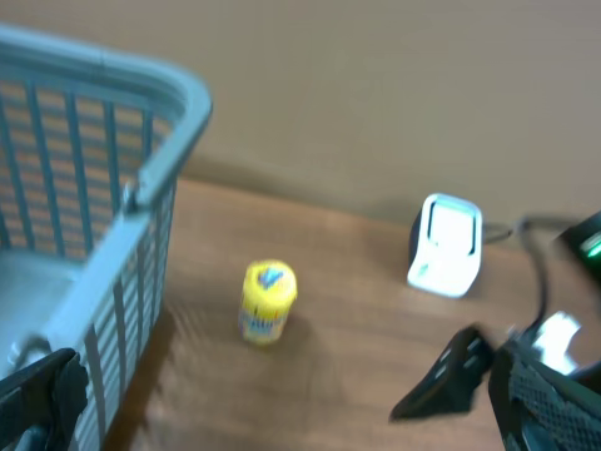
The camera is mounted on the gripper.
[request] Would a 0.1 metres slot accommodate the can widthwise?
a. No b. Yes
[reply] b
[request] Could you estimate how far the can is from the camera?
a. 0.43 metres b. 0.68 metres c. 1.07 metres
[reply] a
